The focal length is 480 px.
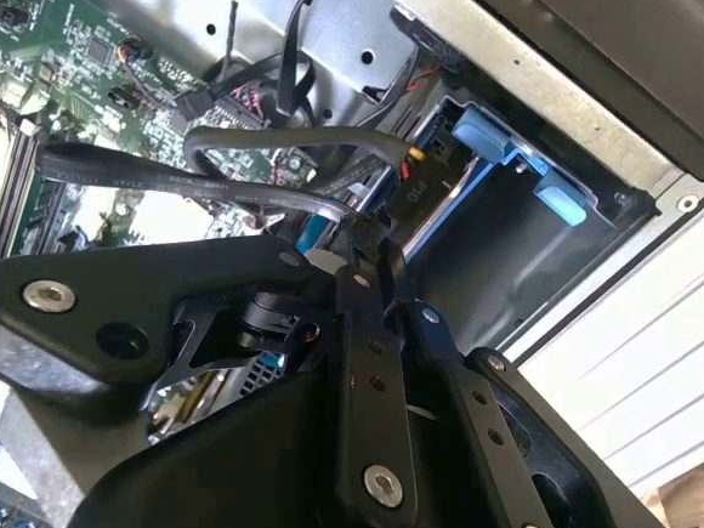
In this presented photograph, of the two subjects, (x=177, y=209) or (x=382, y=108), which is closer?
(x=382, y=108)

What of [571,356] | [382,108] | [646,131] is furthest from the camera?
[571,356]

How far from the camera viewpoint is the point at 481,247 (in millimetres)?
241

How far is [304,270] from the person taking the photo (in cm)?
11.0

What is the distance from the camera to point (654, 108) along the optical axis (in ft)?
0.399

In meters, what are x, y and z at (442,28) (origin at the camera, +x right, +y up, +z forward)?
(0.022, 0.059, 0.120)

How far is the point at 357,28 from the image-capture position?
0.186m

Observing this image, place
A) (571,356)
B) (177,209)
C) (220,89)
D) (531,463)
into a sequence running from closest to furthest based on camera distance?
(531,463)
(220,89)
(177,209)
(571,356)

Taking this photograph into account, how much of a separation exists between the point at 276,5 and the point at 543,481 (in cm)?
18.3

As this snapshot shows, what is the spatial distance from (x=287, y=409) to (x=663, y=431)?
1.331 ft

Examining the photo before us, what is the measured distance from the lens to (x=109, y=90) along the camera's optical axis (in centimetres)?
28.9

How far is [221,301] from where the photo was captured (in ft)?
0.312

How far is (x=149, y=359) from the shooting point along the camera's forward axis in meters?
0.068

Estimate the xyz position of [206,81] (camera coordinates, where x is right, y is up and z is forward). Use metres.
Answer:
(-0.088, 0.110, 0.290)

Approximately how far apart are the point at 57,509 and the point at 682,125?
152 millimetres

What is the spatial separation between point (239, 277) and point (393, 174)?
2.95 inches

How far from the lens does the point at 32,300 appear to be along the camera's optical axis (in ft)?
0.219

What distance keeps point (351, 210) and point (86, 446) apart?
0.105 metres

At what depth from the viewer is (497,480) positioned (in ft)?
0.230

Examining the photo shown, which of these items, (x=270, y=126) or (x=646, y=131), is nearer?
(x=646, y=131)

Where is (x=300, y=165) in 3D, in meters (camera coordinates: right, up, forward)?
(-0.032, 0.060, 0.296)

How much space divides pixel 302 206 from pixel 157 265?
6.9cm
